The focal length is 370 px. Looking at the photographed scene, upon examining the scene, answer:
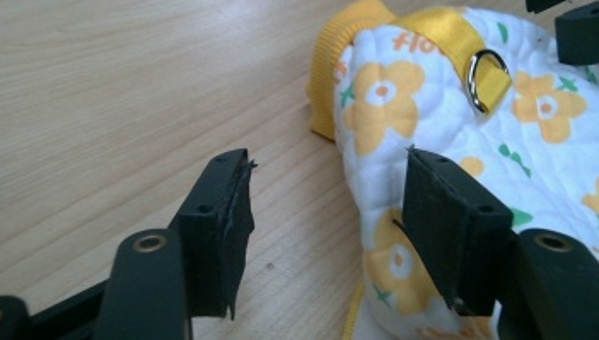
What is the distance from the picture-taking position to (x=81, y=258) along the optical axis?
0.131 metres

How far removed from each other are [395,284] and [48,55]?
19.1 centimetres

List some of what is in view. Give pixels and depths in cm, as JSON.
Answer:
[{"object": "garment", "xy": [507, 175], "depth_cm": 11.1}, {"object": "yellow ribbed cuff", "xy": [338, 46], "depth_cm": 13.5}]

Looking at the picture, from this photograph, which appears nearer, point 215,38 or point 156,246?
point 156,246

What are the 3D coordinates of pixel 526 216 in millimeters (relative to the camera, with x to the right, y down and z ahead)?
(52, 11, 86)

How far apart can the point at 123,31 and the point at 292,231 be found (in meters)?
0.143

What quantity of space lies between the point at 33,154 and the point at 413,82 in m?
0.151

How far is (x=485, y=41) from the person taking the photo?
13.0 cm

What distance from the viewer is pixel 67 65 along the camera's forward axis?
176 millimetres

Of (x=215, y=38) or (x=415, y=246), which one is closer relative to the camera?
(x=415, y=246)

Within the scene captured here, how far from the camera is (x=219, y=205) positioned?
75 mm

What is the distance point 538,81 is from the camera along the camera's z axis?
0.143 meters

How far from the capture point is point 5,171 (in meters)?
0.143

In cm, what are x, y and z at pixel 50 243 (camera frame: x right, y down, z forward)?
(-9.1, 2.7, 13.2)

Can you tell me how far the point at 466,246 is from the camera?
0.229 feet

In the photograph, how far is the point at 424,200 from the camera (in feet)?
0.275

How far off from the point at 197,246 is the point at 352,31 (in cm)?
9.8

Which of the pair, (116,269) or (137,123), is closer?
(116,269)
